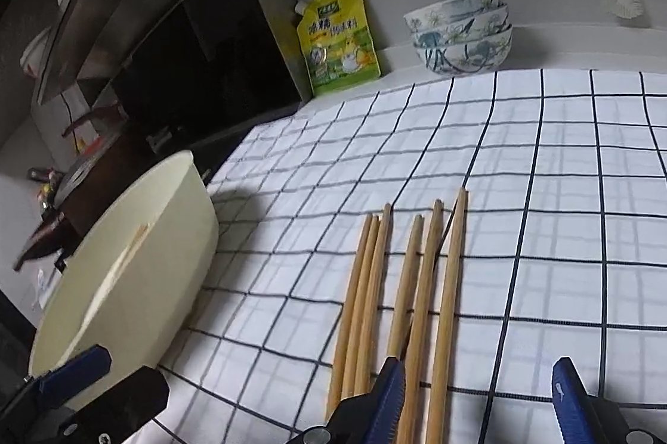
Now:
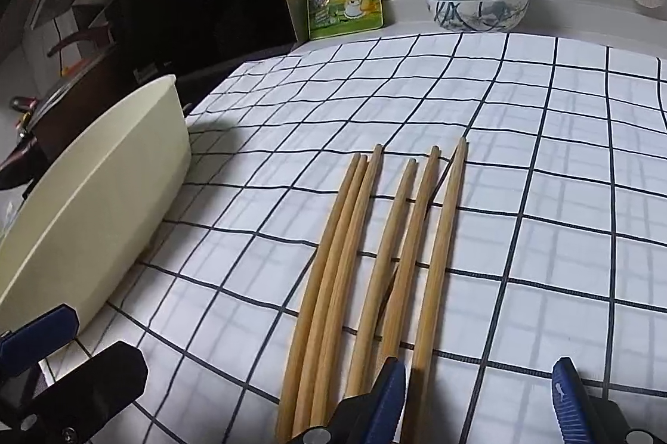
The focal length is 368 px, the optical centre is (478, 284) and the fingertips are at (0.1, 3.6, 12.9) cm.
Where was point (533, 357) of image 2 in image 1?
[535, 385]
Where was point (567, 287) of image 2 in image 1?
[563, 319]
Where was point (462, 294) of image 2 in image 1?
[470, 335]
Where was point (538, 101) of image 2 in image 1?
[530, 137]
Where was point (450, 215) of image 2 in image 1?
[455, 264]
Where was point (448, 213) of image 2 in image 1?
[453, 262]
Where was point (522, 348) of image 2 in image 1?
[525, 378]
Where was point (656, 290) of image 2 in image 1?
[647, 310]
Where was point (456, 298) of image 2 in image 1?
[465, 339]
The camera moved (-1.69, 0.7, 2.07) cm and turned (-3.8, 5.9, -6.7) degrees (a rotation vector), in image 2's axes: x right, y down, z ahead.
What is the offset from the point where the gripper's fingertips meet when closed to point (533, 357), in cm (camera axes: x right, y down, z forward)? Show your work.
In image 1: (535, 385)
Lens distortion: small
With the camera's turn undone = (535, 385) rotated by (3.8, -5.9, 6.7) degrees = (486, 362)
Parallax in x = 486 - 533 = -47 px
Pixels from centre = 486 - 478 = 8 px
Depth = (focal length · move right - pixels from centre · move ahead) / parallax = (368 · (-1.69) - 8 · 2.07) / (-47) = (-621.92 - 16.56) / (-47) = -638.48 / (-47) = 13.6 cm
Right of the camera = (x - centre x) · depth / focal length = (533 - 478) · 13.6 / 368 = 2.0 cm
Down from the camera = (y - centre y) · depth / focal length = (357 - 284) · 13.6 / 368 = 2.7 cm
Offset = (right, down, depth) - fingertips = (2.0, 2.7, 13.6) - (0.1, 3.6, 12.9) = (1.9, -0.9, 0.7) cm
Between the fingers? maybe
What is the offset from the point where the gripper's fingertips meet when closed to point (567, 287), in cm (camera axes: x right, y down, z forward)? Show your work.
In image 1: (563, 319)
Lens distortion: small
With the camera's turn undone = (563, 319) rotated by (3.8, -5.9, 6.7) degrees = (521, 301)
Parallax in x = 521 - 567 = -46 px
Pixels from centre = 521 - 478 = 43 px
Depth = (focal length · move right - pixels from centre · move ahead) / parallax = (368 · (-1.69) - 43 · 2.07) / (-46) = (-621.92 - 89.01) / (-46) = -710.93 / (-46) = 15.5 cm
Right of the camera = (x - centre x) · depth / focal length = (567 - 478) · 15.5 / 368 = 3.7 cm
Down from the camera = (y - centre y) · depth / focal length = (287 - 284) · 15.5 / 368 = 0.1 cm
Offset = (right, down, depth) - fingertips = (3.7, 0.1, 15.5) - (0.1, 3.6, 12.9) = (3.6, -3.5, 2.6) cm
Between the fingers? no
